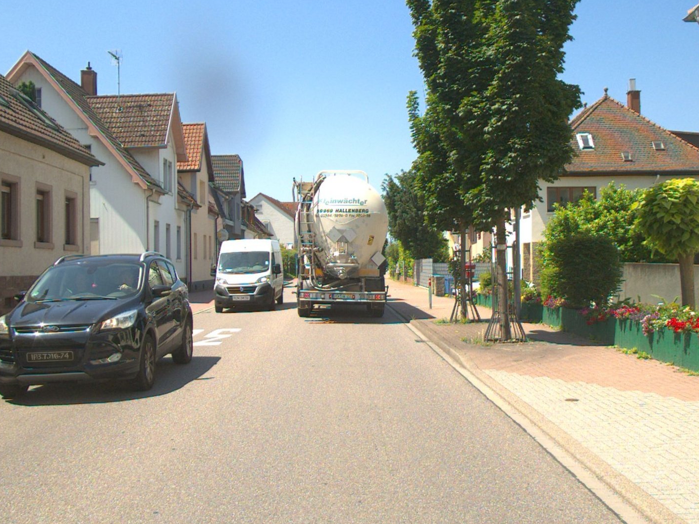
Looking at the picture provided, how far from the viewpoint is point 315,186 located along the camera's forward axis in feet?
68.5

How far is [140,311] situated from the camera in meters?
10.0

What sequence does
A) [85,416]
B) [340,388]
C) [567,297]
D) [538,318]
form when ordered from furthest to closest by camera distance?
[538,318] → [567,297] → [340,388] → [85,416]

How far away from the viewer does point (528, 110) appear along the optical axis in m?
13.0

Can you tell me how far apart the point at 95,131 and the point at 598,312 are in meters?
24.3

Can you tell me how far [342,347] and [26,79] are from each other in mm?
24391

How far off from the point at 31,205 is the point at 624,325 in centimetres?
1535

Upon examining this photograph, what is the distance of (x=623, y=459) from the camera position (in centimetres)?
612

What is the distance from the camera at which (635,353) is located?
12.1 m

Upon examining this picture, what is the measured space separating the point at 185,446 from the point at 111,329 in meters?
3.23

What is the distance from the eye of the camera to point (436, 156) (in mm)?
19023

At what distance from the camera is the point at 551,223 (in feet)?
125

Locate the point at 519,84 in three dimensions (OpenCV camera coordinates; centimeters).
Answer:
(277, -275, 1300)

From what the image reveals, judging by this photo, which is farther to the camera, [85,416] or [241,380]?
[241,380]

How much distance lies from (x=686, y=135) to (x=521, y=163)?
36.0 metres

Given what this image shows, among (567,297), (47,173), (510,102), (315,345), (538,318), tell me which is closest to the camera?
(510,102)

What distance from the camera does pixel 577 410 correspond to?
8118 millimetres

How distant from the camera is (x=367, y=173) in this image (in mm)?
21320

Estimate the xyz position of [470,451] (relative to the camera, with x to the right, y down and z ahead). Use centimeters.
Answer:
(100, 149, 659)

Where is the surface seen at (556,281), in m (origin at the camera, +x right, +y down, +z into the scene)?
(4.56, 0.40, 17.58)

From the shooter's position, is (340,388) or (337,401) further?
(340,388)

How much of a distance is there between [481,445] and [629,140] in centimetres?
4040

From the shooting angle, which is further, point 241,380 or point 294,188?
point 294,188
